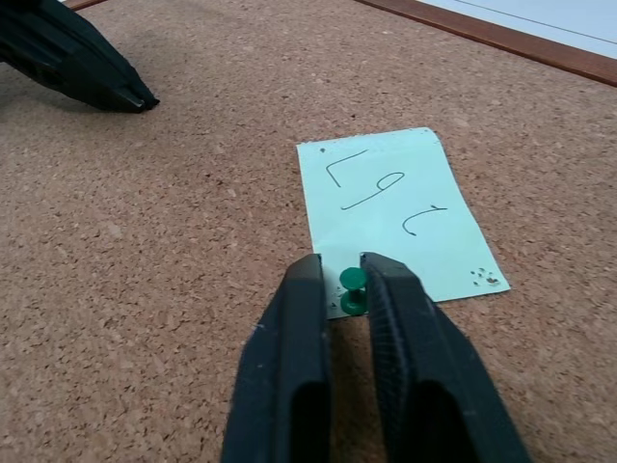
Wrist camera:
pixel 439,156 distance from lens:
0.138 metres
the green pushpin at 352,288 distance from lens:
0.097 metres
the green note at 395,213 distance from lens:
0.122 metres
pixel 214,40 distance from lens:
0.214 metres
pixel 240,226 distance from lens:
0.125 metres
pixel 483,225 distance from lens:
0.117 metres
